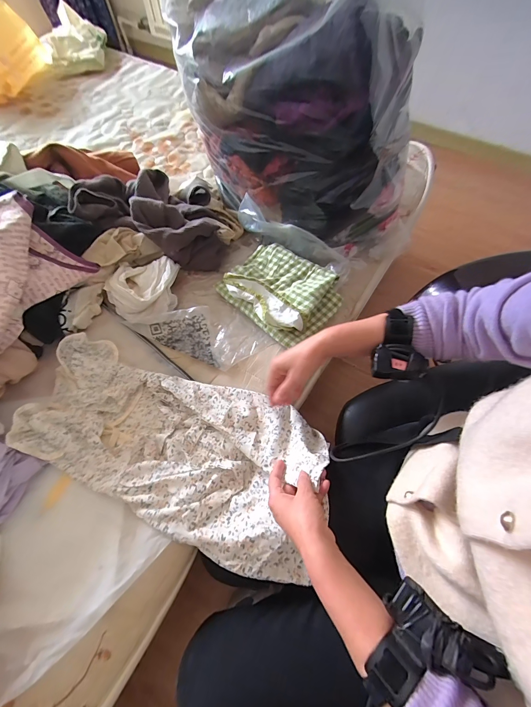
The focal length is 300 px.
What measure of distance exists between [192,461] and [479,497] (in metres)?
0.40

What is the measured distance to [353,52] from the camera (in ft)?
1.34

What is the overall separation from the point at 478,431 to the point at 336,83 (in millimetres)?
500

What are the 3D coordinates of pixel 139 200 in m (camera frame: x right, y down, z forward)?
(-0.276, -0.334, 0.658)

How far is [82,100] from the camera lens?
1.10 meters

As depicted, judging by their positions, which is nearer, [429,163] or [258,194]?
[258,194]

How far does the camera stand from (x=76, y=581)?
0.47 metres

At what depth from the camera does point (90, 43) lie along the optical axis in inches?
46.60

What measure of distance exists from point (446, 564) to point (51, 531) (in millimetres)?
591

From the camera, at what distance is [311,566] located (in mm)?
333

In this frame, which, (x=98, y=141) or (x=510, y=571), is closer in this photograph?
(x=510, y=571)

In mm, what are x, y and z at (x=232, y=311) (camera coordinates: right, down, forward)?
(-77, -98, 694)

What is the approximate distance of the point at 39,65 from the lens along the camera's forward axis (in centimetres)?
120.0

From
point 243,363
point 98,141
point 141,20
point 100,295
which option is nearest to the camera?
point 243,363

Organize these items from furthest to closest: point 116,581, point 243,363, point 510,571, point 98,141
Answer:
1. point 98,141
2. point 243,363
3. point 116,581
4. point 510,571

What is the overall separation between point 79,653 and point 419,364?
0.62 m

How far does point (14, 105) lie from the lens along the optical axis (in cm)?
111.8

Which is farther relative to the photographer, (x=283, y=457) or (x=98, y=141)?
(x=98, y=141)

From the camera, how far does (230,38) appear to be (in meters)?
0.46

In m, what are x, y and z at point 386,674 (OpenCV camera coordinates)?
(0.107, 0.283, 0.266)

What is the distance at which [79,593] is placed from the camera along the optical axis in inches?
18.09

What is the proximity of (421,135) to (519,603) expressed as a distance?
1875 mm

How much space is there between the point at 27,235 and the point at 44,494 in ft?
1.57
